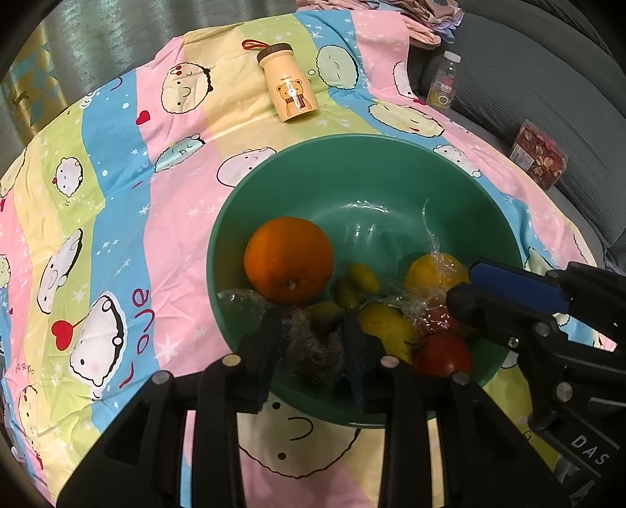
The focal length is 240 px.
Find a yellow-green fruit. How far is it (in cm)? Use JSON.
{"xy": [362, 276], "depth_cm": 18.6}
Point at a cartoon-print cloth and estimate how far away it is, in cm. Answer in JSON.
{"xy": [112, 201], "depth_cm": 30.0}
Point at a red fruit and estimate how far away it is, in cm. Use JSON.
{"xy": [442, 355], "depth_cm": 10.1}
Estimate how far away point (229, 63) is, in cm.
29.9
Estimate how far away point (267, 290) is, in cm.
15.7
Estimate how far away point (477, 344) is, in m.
0.120
